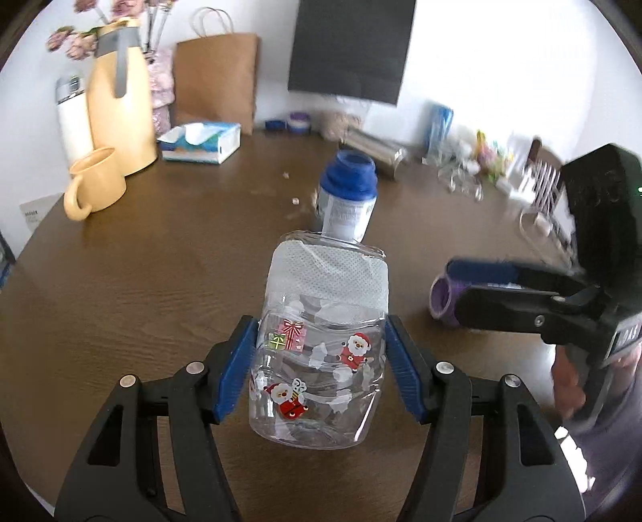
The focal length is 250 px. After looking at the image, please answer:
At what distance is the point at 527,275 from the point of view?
0.133 meters

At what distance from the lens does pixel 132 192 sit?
0.310 meters

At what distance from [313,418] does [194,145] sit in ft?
1.447

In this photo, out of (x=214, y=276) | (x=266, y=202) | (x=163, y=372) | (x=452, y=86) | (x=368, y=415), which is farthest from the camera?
(x=452, y=86)

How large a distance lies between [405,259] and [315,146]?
0.362m

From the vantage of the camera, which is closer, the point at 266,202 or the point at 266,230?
the point at 266,230

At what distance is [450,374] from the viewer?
69 mm

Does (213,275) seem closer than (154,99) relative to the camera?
Yes

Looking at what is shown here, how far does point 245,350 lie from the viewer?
0.091m

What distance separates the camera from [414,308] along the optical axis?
0.781ft

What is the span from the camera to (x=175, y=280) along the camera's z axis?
0.215m

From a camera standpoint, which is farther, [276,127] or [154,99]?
[276,127]

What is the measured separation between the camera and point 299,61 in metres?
0.398

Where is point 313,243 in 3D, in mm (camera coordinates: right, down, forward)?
(-3, -6, 111)

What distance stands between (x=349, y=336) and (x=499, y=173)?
84.6 cm

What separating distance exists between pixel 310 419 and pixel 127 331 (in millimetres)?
189

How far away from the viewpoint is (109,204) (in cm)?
27.6

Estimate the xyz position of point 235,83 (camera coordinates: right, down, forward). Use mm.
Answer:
(-193, -395, 443)

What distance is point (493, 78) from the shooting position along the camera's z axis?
516mm

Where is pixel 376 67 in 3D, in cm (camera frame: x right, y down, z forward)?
(12.5, -41.2, 41.4)

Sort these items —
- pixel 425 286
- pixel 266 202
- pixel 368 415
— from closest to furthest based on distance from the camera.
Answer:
pixel 368 415, pixel 425 286, pixel 266 202

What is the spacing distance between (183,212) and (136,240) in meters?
0.076

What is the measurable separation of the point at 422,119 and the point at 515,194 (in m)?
0.379
